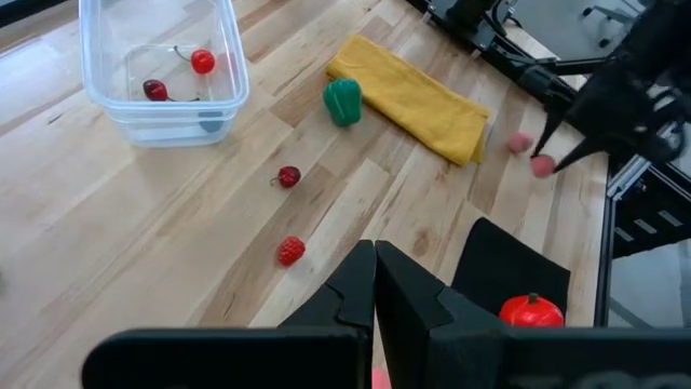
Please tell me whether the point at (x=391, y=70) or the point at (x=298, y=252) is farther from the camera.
the point at (x=391, y=70)
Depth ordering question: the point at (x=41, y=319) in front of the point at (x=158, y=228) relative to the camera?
yes
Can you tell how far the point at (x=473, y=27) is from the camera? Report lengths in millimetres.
603 mm
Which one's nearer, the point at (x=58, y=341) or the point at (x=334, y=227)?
the point at (x=58, y=341)
